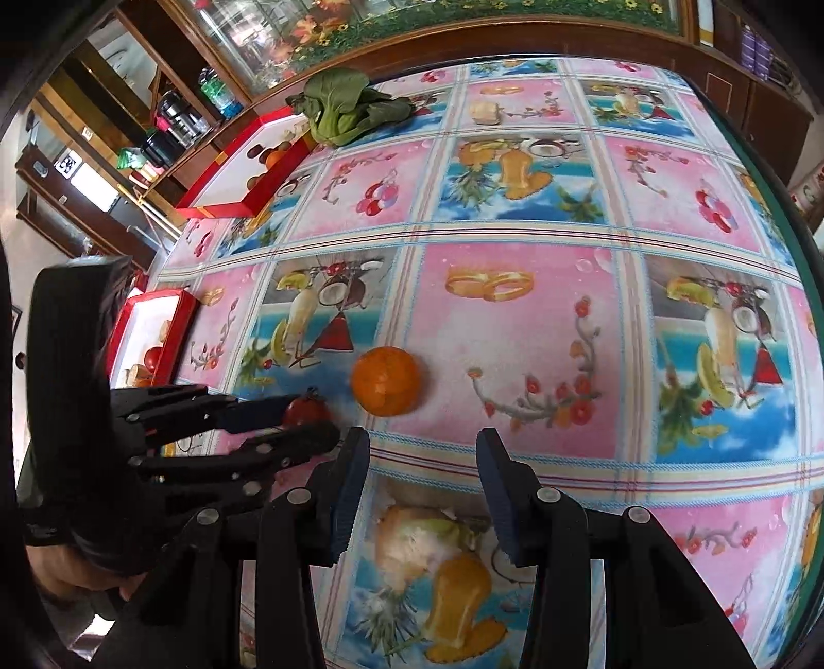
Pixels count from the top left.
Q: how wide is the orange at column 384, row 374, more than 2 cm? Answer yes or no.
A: yes
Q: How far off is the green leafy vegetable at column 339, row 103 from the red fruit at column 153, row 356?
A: about 34.5 cm
